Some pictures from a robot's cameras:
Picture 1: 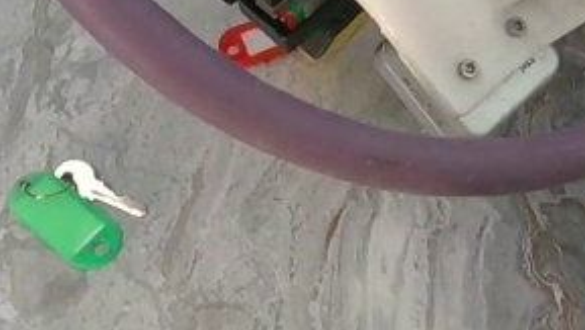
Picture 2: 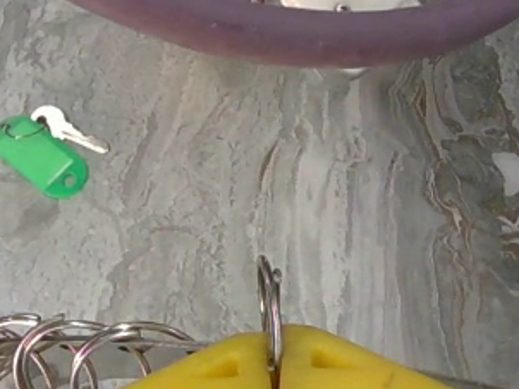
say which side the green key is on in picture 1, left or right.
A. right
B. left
B.
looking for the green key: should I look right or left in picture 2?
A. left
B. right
A.
